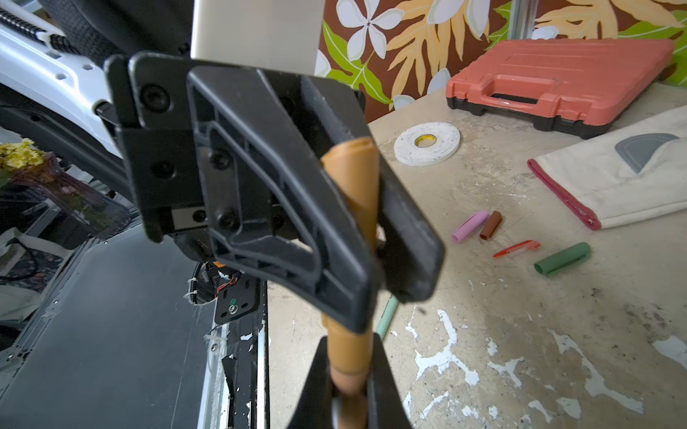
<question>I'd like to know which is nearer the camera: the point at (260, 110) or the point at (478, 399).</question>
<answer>the point at (260, 110)</answer>
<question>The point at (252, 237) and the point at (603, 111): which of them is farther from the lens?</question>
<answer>the point at (603, 111)</answer>
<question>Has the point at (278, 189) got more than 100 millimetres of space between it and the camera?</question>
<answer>no</answer>
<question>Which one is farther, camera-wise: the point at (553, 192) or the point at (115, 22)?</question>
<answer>the point at (553, 192)</answer>
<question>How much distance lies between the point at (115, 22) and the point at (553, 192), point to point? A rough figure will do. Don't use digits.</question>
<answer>four hundred fifty-two millimetres</answer>
